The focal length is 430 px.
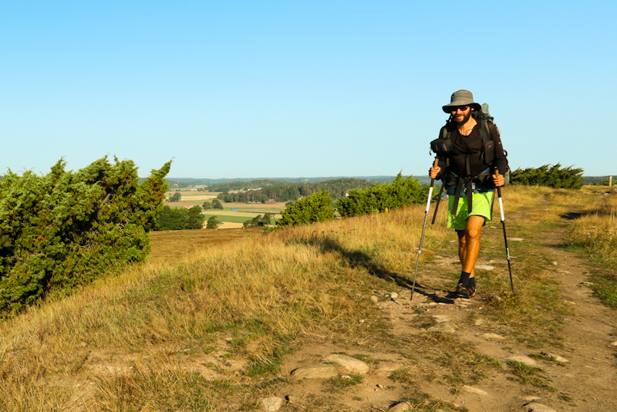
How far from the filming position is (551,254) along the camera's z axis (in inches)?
340

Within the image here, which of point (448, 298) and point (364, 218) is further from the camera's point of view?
point (364, 218)

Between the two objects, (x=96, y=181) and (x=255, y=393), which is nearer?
(x=255, y=393)

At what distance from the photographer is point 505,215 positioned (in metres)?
15.6

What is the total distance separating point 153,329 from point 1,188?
221 inches

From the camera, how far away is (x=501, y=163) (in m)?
5.18

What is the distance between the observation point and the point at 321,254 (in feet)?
26.0

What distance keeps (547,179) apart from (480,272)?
1263 inches

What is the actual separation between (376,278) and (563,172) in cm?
3336

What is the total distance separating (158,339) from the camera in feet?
13.3

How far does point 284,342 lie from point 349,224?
28.9 ft

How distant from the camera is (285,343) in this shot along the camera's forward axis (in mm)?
3945

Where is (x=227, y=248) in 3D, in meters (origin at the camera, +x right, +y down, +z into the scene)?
(-1.86, 0.98, 9.87)

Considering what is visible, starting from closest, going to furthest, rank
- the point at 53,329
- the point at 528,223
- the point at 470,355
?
the point at 470,355, the point at 53,329, the point at 528,223

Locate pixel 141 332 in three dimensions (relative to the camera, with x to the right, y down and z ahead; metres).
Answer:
(-1.62, 1.23, 4.20)

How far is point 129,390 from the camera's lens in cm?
303

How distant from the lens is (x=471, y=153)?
529cm

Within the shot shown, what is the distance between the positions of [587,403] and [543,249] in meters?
7.04

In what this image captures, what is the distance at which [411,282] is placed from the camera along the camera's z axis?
6336 millimetres

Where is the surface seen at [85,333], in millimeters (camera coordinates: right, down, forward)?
(-2210, 1268, 4285)

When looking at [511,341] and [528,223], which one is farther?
[528,223]

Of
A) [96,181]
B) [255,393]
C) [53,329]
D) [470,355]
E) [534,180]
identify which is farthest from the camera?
[534,180]

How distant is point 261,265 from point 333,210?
82.2 feet
